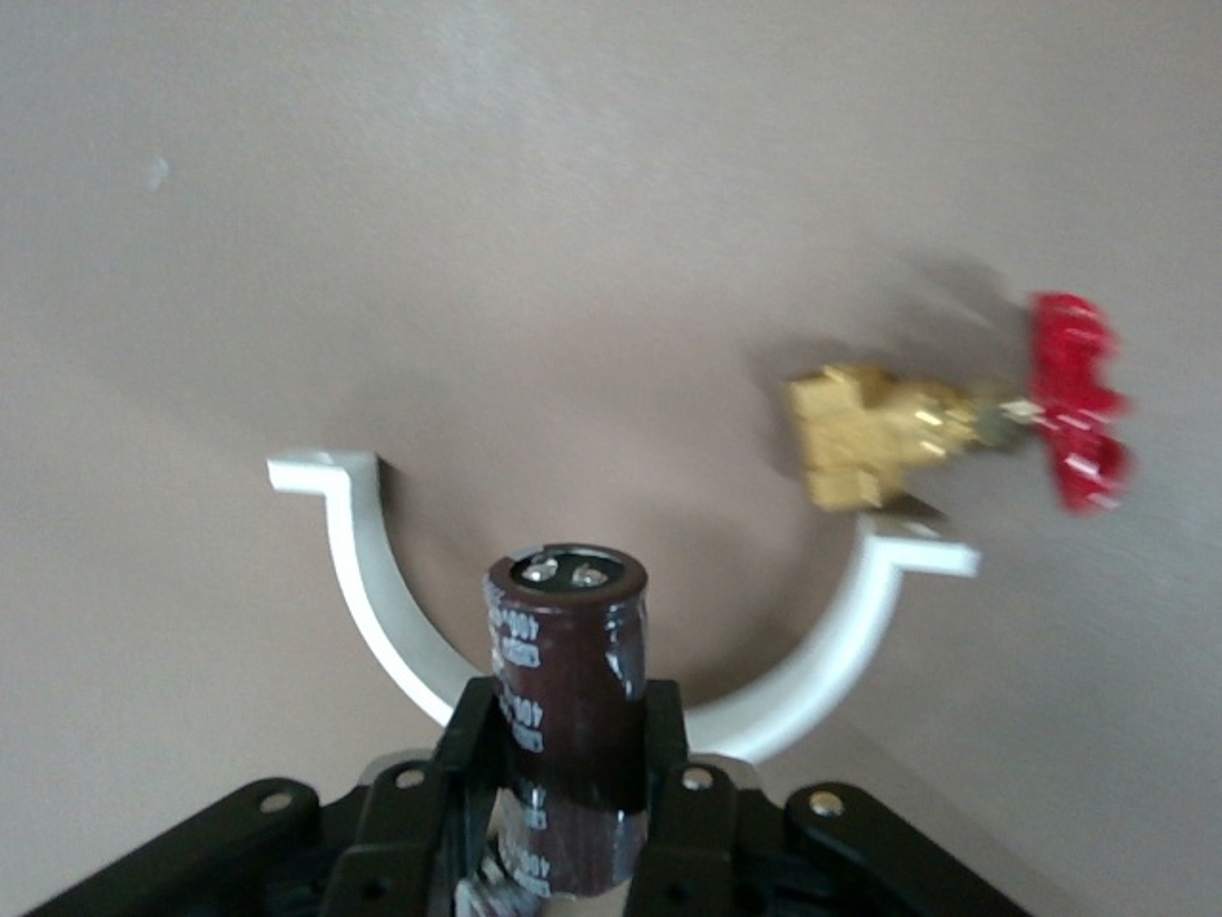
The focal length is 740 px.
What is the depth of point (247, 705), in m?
0.268
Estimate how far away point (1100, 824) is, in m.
0.223
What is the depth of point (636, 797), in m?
0.144
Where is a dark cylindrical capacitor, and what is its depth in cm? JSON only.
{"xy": [566, 602], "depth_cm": 13.2}
